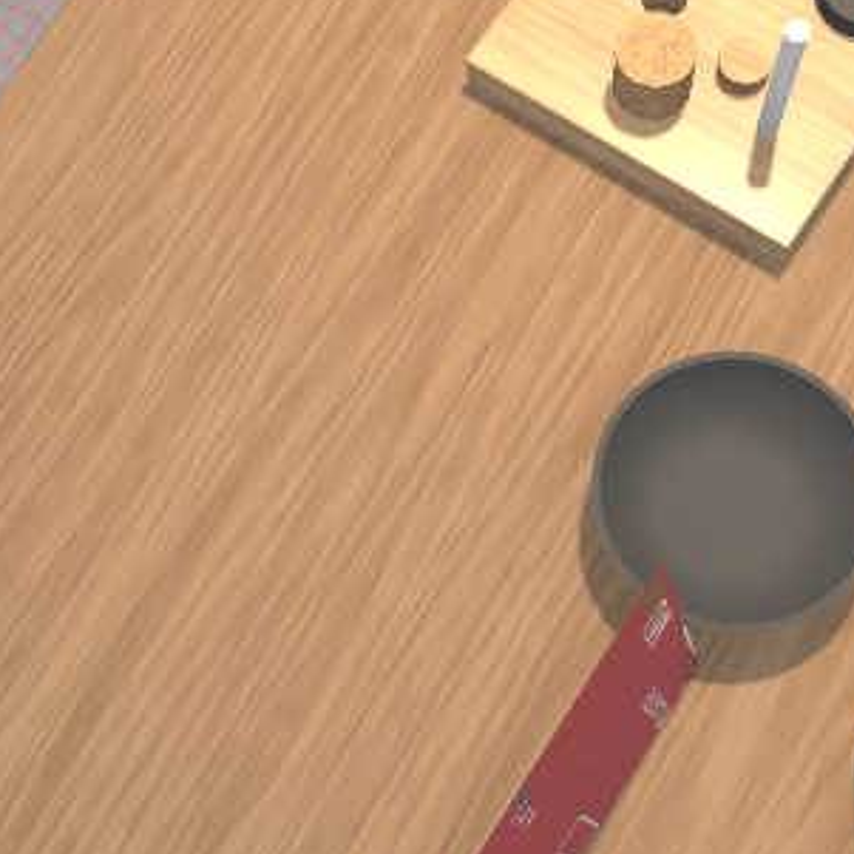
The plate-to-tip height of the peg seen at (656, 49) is 2.6cm.
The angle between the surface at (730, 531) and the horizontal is 0°.
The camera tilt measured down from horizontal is 74°.
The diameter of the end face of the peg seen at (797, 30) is 0.8cm.
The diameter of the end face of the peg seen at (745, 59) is 2.0cm.
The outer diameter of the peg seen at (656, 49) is 3.1cm.
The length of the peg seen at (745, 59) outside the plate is 0.9cm.
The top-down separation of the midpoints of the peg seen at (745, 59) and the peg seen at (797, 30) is 2.6cm.
